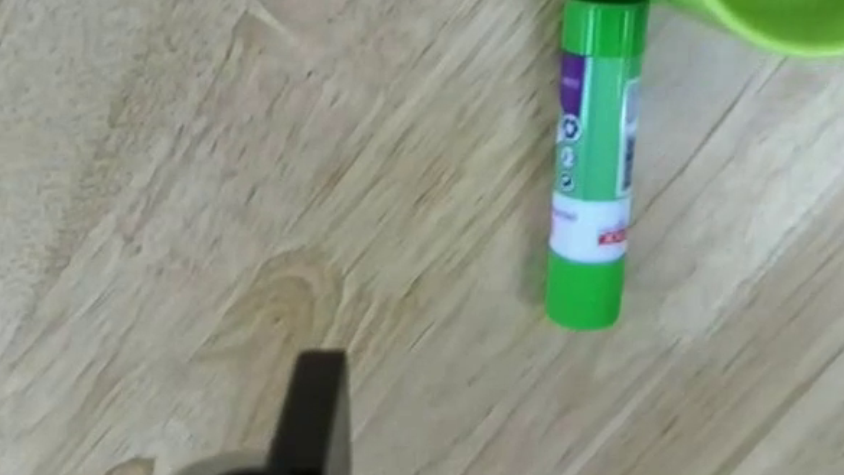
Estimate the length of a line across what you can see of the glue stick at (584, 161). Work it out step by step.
Real size ~ 2.4 cm
Edge pixels: (554, 160), (631, 165)
Size in pixels = sqrt((631 - 554)**2 + (165 - 160)**2) = 77 px
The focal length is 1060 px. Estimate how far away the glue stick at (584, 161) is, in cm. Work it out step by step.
Distance = focal length * real size / size in pixels = 1060 * 2.4 / 77 = 33.0 cm
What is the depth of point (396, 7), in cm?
32.4
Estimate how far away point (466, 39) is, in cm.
33.2
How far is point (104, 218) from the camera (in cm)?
33.2
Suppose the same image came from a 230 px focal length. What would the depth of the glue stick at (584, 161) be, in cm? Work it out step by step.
Distance = focal length * real size / size in pixels = 230 * 2.4 / 77 = 7.2 cm
